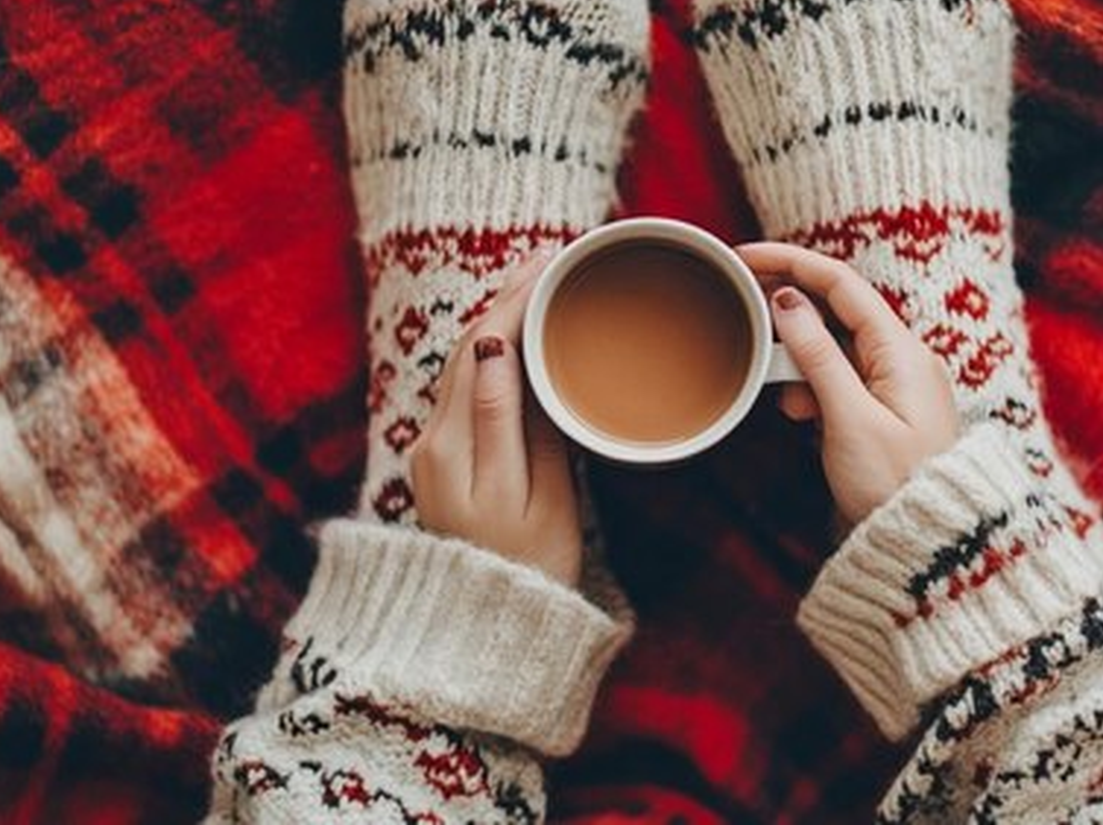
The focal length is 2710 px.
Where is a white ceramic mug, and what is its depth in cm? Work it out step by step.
Position in the image: (712, 258)
Edge pixels: (525, 329), (782, 346)
Apparent size = √((782 − 525)² + (346 − 329)²) = 258 px
Physical size ≈ 8.6 cm
Distance from the camera = focal length × physical size ÷ apparent size = 2710 × 8.6 ÷ 258 = 90.3 cm
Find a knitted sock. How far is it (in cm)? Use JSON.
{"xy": [885, 121], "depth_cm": 101.3}
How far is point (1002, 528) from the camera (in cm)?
91.1
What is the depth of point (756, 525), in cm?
102.6
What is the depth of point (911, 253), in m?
1.000
